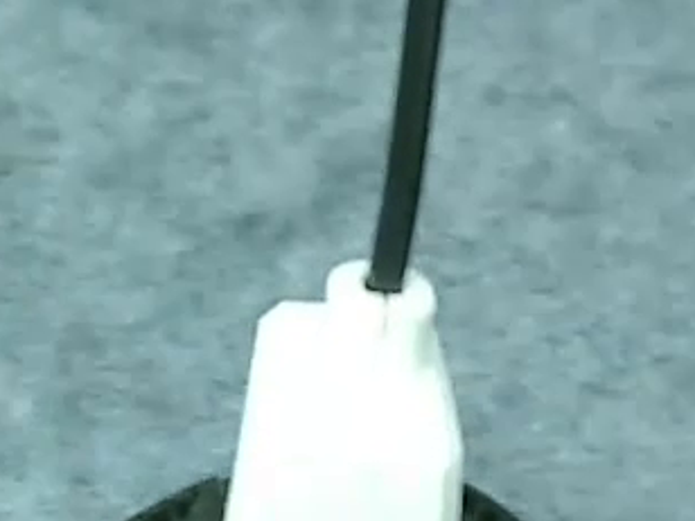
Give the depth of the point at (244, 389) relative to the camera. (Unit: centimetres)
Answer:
Roughly 15.7 centimeters
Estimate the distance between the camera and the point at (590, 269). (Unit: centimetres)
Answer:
Roughly 15.5 centimeters
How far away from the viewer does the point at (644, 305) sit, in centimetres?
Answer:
Roughly 15.7 centimeters
